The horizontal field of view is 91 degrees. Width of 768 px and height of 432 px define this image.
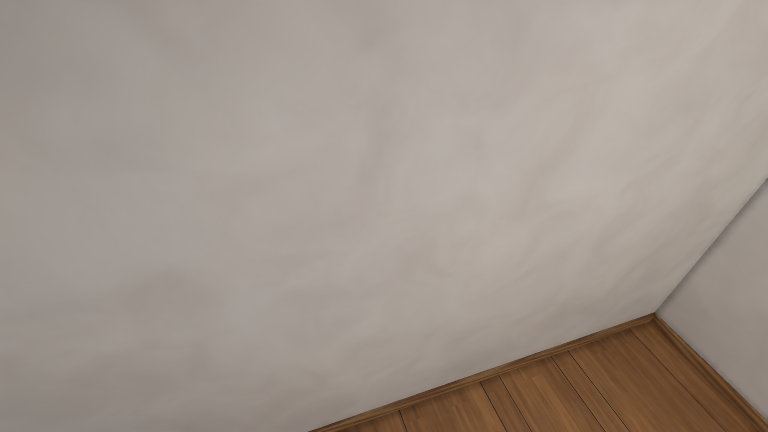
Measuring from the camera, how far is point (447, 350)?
1.913 meters

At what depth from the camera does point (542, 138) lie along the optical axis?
1184 mm

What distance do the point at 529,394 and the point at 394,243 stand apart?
5.226ft

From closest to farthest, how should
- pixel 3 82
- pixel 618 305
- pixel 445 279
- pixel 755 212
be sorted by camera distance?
pixel 3 82
pixel 445 279
pixel 755 212
pixel 618 305

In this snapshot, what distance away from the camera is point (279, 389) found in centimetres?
161.1

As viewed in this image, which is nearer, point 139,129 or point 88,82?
point 88,82

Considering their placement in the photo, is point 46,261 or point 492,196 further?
point 492,196

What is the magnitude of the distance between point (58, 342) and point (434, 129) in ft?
3.936

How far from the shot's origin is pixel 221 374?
140.6cm

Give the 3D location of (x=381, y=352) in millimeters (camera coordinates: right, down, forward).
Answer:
(-11, 613, 1701)

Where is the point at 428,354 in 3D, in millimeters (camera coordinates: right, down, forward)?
(220, 684, 1870)

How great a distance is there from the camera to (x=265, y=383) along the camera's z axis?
1545 mm

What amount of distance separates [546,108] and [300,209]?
0.769 metres

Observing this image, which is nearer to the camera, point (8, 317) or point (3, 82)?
point (3, 82)

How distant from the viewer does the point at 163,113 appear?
2.543 feet

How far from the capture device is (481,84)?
98.5 centimetres

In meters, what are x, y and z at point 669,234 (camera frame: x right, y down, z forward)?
(1.445, 0.094, 1.918)

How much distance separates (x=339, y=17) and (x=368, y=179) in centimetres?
41.9

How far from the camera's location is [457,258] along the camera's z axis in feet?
4.720

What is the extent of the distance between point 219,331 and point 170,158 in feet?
2.165

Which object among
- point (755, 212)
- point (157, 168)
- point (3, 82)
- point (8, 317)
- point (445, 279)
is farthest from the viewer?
point (755, 212)

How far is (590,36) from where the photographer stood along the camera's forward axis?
3.290 ft

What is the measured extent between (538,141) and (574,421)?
1.774m
